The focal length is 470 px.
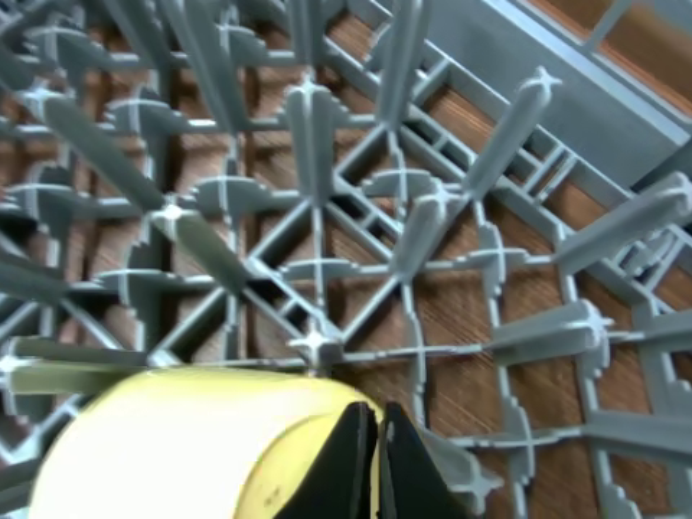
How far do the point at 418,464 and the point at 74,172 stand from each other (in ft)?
0.708

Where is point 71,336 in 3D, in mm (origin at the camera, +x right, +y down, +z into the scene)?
(-115, 32, 204)

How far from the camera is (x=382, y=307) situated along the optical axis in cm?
20.7

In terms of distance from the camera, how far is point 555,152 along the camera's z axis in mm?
201

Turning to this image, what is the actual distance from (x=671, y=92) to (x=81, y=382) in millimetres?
224

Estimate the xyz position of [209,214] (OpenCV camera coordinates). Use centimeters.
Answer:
(-6.1, -2.0, 21.5)

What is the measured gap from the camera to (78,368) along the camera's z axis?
138 mm

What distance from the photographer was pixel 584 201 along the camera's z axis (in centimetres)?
21.0

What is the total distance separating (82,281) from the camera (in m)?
0.202

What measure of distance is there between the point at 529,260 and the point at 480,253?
0.027m

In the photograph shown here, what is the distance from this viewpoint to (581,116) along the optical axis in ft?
0.618

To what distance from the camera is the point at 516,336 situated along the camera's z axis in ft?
0.583

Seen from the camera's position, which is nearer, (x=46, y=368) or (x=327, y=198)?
(x=46, y=368)

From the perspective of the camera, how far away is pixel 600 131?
0.187m

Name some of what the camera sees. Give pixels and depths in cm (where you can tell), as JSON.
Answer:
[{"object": "small yellow cup", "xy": [176, 447], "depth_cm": 11.1}, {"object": "grey pegs", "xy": [414, 216]}]

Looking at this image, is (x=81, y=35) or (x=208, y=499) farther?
(x=81, y=35)

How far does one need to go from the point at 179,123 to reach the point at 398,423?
0.614 feet

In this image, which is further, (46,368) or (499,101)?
(499,101)
